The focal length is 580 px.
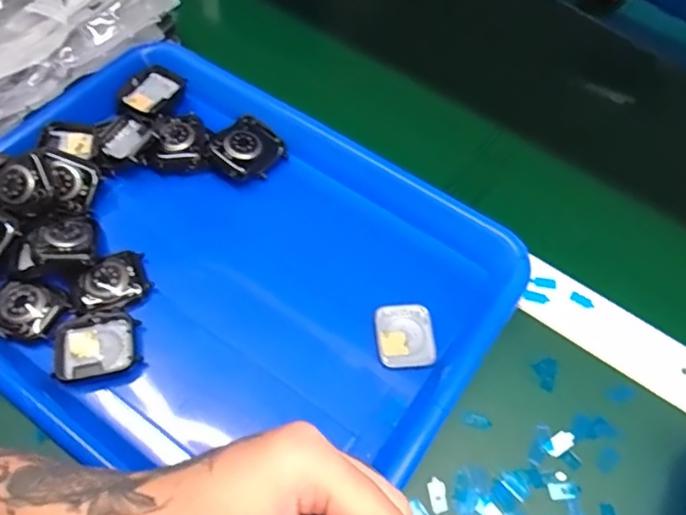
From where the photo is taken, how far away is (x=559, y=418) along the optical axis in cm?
33.2

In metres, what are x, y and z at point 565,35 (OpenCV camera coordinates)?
(0.621, -0.621, 1.609)

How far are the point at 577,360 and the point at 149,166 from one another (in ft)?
1.004

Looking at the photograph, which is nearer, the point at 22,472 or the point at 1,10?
the point at 22,472

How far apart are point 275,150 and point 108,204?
12.0 cm

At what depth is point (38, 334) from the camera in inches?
13.15

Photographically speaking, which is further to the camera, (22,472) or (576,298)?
(576,298)

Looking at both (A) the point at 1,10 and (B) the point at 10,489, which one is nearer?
(B) the point at 10,489

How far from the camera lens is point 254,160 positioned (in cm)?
39.3

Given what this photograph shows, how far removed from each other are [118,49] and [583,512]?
42.2cm

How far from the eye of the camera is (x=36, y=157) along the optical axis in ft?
1.191

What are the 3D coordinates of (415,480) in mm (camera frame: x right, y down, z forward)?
(39, 120, 308)

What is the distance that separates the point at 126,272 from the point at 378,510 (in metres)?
0.221

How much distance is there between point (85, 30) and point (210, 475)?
0.327 m

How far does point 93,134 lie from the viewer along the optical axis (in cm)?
39.6

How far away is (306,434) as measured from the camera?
210 millimetres

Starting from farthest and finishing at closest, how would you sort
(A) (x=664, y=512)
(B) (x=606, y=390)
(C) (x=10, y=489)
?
(B) (x=606, y=390) > (A) (x=664, y=512) > (C) (x=10, y=489)

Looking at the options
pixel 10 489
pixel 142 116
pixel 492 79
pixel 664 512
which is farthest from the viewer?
pixel 492 79

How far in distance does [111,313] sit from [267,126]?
169 millimetres

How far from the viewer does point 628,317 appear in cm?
36.8

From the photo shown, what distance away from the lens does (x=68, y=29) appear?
0.382 m

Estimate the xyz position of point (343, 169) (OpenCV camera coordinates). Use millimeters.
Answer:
(0, -60, 392)

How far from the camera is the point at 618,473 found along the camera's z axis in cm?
31.7
